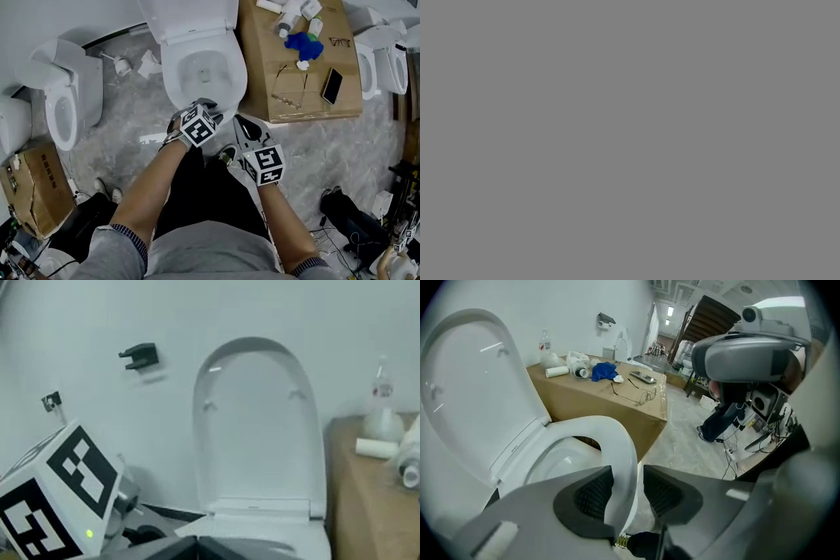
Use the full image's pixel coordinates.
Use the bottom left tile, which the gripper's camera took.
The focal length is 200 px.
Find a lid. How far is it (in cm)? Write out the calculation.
Location: (257, 428)
Opposite edges: (195, 432), (319, 425)
Size in the image = √((319 - 195)² + (432 - 425)²) = 124 px
Real size ≈ 36.1 cm
Depth = focal length · real size / size in the image = 200 · 36.1 / 124 = 58.2 cm
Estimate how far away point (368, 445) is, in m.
0.40
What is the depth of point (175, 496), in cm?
124.7
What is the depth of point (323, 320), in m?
0.58
